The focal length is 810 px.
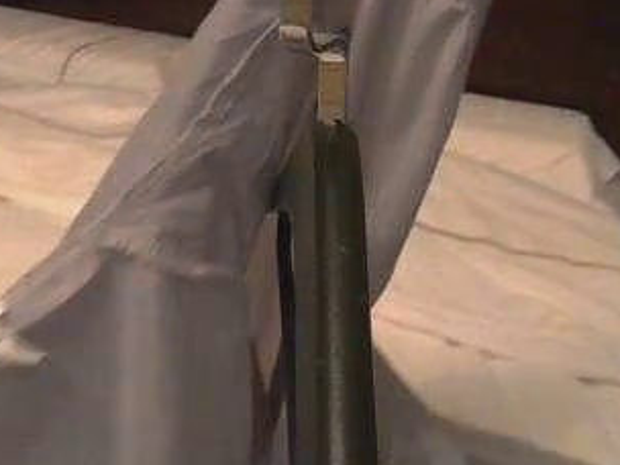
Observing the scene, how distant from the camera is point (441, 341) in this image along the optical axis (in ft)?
2.52

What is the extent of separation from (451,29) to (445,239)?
24.76 inches

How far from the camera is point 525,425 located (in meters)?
0.65

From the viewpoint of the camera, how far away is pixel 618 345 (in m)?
0.75

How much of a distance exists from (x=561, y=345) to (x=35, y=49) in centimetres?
136.9

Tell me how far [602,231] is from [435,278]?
26.1 centimetres

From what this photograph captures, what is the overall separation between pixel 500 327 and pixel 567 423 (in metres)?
0.14

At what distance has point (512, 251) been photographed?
93.0 cm

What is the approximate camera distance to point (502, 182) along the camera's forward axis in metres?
1.11

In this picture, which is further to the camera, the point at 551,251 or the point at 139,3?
the point at 139,3

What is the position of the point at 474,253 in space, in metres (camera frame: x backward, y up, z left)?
(-0.917, -0.026, -0.185)

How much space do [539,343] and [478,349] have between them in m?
0.06

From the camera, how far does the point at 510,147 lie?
140.3cm

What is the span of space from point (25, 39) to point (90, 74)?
8.22 inches

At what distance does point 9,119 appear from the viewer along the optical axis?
111.3cm

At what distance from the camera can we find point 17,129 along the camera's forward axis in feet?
3.57

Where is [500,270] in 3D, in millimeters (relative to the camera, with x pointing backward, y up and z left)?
(-885, -43, -208)

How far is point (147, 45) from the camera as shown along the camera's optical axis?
5.986 feet

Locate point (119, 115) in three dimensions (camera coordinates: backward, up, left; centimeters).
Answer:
(-118.6, 16.8, 27.7)
